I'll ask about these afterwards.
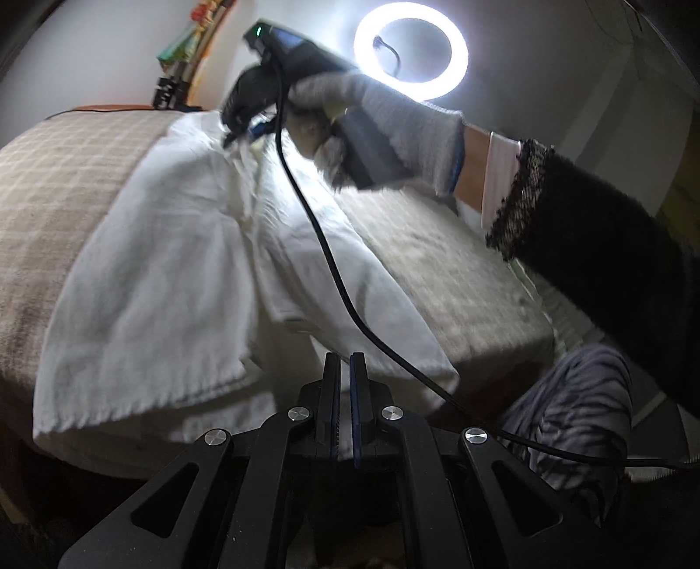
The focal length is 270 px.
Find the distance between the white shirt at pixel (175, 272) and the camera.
6 inches.
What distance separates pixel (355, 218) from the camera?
14 inches.
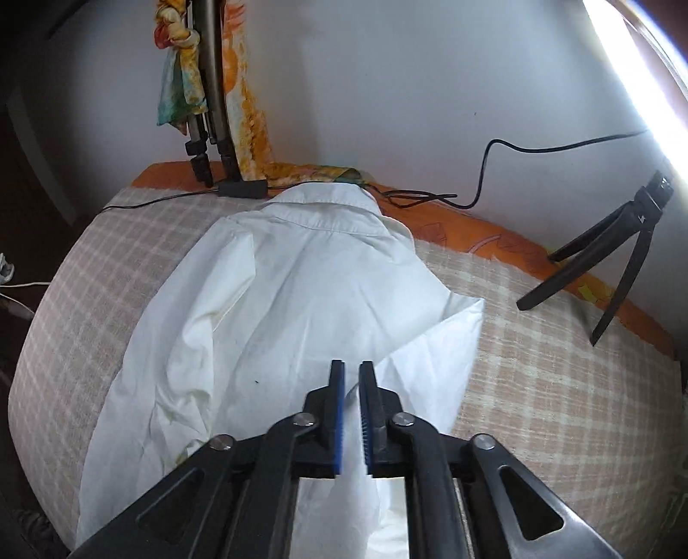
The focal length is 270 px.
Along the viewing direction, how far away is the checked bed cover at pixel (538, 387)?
7 inches.
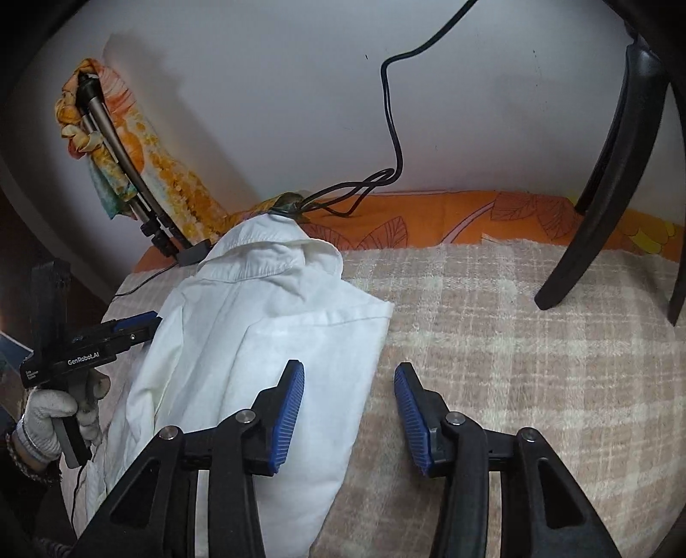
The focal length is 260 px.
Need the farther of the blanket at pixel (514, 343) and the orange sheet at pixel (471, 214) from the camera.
The orange sheet.
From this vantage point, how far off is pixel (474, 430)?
3 inches.
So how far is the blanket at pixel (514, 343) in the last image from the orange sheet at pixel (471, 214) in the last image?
4 inches.
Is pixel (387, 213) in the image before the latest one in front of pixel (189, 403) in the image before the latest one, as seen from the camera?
No.
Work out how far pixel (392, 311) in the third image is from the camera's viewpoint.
6 inches.
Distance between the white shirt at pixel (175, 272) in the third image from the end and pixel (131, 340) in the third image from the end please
2 inches.
